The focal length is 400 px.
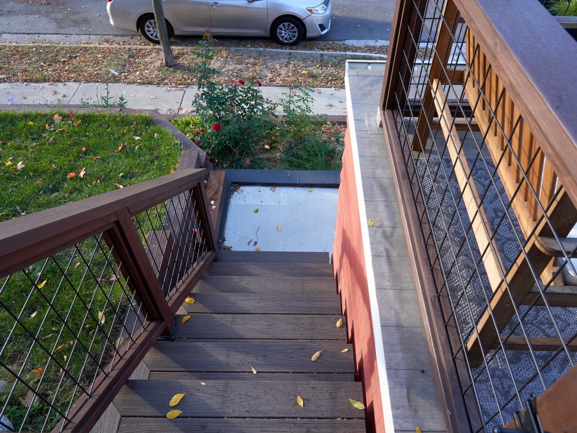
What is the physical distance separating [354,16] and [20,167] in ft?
25.9

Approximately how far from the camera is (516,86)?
1.04m

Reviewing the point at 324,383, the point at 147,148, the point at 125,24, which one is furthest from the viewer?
the point at 125,24

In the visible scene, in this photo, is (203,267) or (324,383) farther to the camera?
(203,267)

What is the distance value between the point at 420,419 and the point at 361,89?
2.54m

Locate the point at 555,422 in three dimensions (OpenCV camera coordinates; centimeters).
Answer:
(41, 32, 61)

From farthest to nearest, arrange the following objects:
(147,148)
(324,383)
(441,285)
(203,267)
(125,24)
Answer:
(125,24), (147,148), (203,267), (324,383), (441,285)

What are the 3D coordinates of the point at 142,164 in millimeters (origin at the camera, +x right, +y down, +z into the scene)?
(-1724, -608, 4771)

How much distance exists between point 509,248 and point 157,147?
418 cm

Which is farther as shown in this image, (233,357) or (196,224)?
(196,224)

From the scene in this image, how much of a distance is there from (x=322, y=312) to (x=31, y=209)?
317cm

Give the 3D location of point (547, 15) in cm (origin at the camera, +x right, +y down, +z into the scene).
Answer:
(79, -61, 120)

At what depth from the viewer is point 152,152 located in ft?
16.4

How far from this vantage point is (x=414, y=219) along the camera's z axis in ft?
6.79

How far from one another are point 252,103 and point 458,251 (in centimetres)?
525

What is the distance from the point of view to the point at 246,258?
4252 millimetres

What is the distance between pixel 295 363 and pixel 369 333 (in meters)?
0.62

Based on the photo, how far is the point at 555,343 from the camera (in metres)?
1.55

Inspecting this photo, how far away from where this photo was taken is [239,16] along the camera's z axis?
26.2ft

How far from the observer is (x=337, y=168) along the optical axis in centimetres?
545

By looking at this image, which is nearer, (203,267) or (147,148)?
(203,267)

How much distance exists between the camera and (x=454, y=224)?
2371 millimetres

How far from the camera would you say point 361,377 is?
242cm
